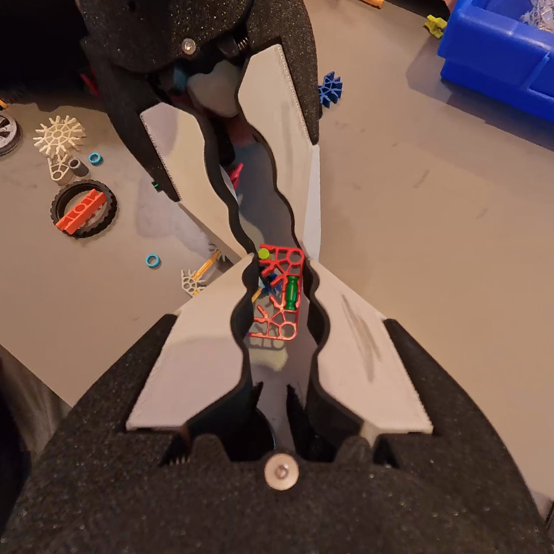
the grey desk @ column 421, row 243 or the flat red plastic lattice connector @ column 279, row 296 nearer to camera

The flat red plastic lattice connector.

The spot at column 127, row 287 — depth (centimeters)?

~19.8 centimeters.

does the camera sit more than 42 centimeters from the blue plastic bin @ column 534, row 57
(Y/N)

N.

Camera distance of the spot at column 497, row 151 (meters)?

~0.214 meters.

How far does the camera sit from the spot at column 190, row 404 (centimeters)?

~6.6 centimeters.

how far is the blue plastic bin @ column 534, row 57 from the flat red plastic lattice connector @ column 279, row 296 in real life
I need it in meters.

~0.218 meters.

